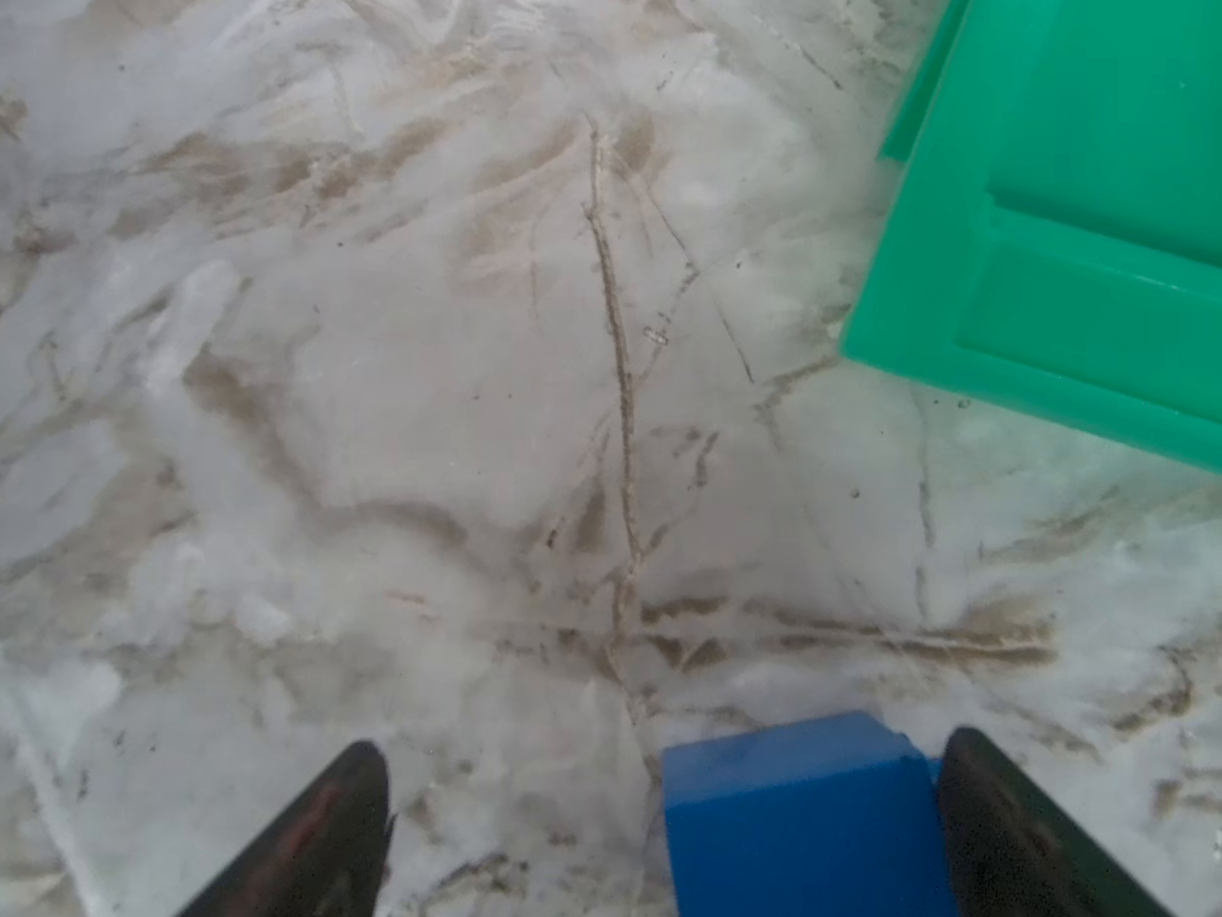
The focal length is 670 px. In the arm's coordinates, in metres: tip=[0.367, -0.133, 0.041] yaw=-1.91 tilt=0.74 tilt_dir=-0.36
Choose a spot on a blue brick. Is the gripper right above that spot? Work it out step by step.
Blue brick: pixel (803, 836)
Where the gripper would land: (659, 731)
Offset right in the image ≈ 0.018 m
Offset up in the image ≈ -0.006 m
Image right, in the arm's axes = (cos(yaw), sin(yaw)) = (cos(-1.91), sin(-1.91)) = (-0.333, -0.943)
Image up, in the arm's axes = (-sin(yaw), cos(yaw)) = (0.943, -0.333)
Move = offset right × image right + offset up × image up = 0.018 × (-0.333, -0.943) + (-0.006) × (0.943, -0.333) = (-0.012, -0.015) m
Target = tip + move = (0.367, -0.133) + (-0.012, -0.015) = (0.355, -0.148) m
Distance to move = √((-0.012)² + (-0.015)²) = 0.019 m
Lined up (within 0.02 m)? 0.019 < 0.02, so yes
